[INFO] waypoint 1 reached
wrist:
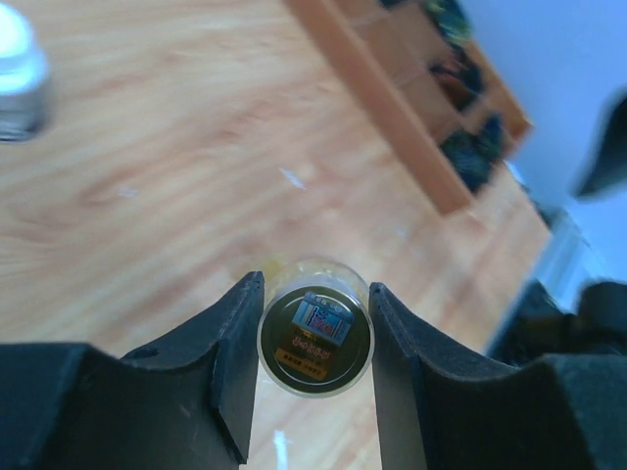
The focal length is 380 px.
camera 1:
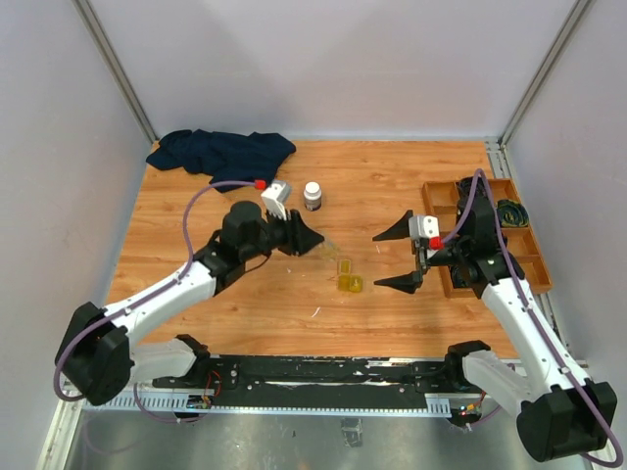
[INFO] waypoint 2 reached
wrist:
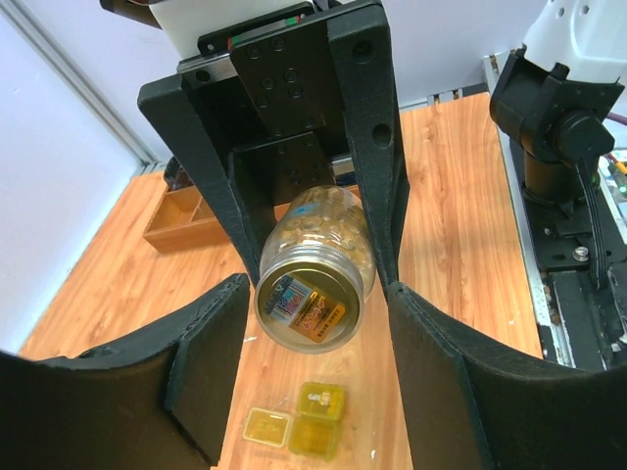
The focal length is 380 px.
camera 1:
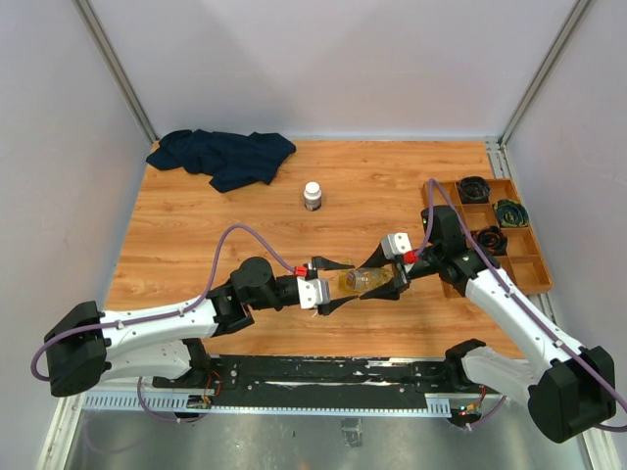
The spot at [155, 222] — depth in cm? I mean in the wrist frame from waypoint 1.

It's 30.9 cm away.

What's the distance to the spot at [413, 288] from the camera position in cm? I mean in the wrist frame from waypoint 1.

It's 43.5 cm away.

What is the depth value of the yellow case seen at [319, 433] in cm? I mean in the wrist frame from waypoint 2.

Its depth is about 32.8 cm.

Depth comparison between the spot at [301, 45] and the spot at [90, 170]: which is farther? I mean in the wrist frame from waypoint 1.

Probably the spot at [301, 45].

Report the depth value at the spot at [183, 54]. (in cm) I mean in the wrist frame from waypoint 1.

37.0 cm from the camera.

